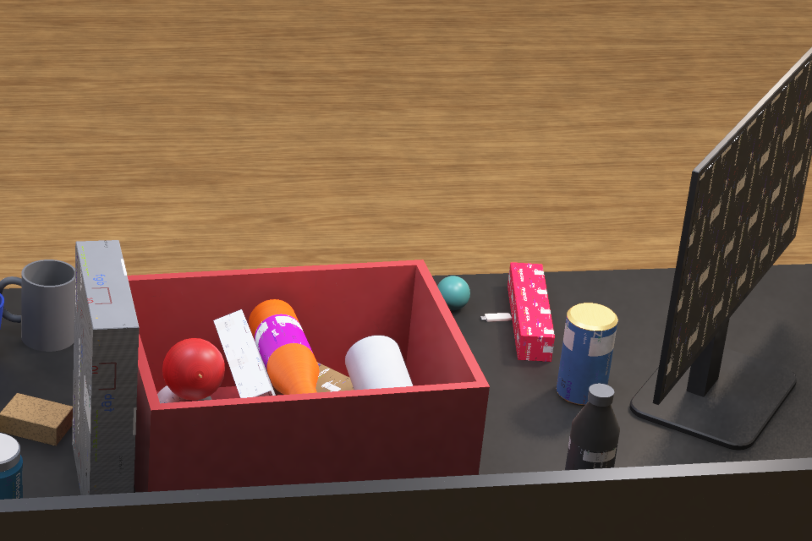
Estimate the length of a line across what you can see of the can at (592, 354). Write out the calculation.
True size ≈ 6.5 cm
Edges: (561, 350), (611, 358)
Apparent size = √((611 − 561)² + (358 − 350)²) = 51 px
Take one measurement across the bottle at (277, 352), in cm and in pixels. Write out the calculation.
True size ≈ 5.9 cm
Edges: (261, 359), (306, 340)
Apparent size = √((306 − 261)² + (359 − 340)²) = 49 px
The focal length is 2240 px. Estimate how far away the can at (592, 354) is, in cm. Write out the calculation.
Depth = focal length × true size / apparent size = 2240 × 6.5 / 51 = 285.5 cm
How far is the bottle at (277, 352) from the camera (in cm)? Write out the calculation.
Depth = focal length × true size / apparent size = 2240 × 5.9 / 49 = 269.7 cm
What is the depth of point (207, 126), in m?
4.88
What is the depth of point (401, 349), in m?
2.93
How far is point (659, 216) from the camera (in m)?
4.70
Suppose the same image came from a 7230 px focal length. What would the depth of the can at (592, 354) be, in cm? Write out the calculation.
Depth = focal length × true size / apparent size = 7230 × 6.5 / 51 = 921.5 cm
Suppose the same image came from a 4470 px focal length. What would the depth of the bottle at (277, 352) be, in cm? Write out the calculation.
Depth = focal length × true size / apparent size = 4470 × 5.9 / 49 = 538.2 cm
